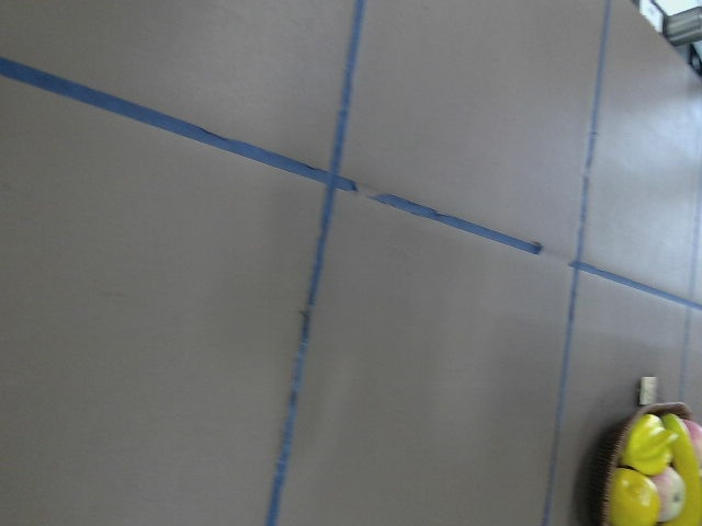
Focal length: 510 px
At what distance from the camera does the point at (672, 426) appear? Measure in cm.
It's roughly 71.5cm from the lens.
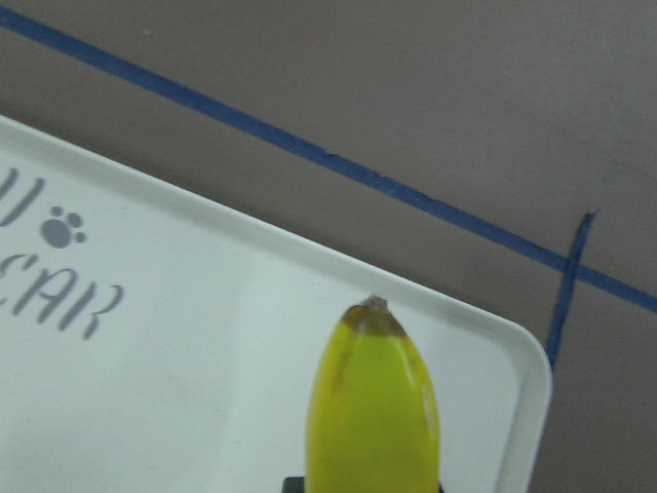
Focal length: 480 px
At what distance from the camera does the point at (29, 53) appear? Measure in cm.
It's roughly 23.1cm from the lens.
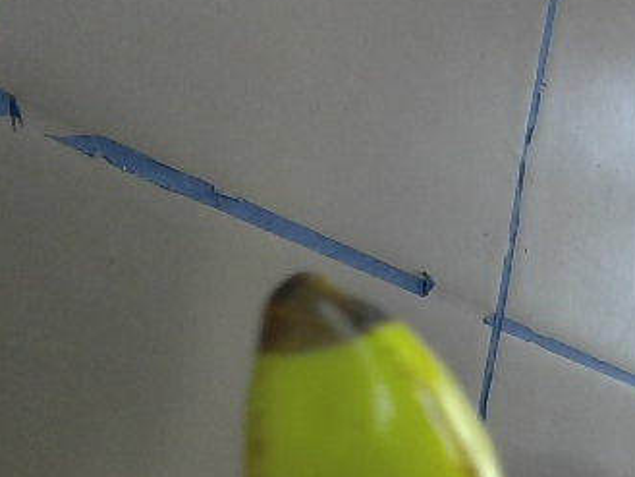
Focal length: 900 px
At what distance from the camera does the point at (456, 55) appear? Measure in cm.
It's roughly 56.3cm from the lens.
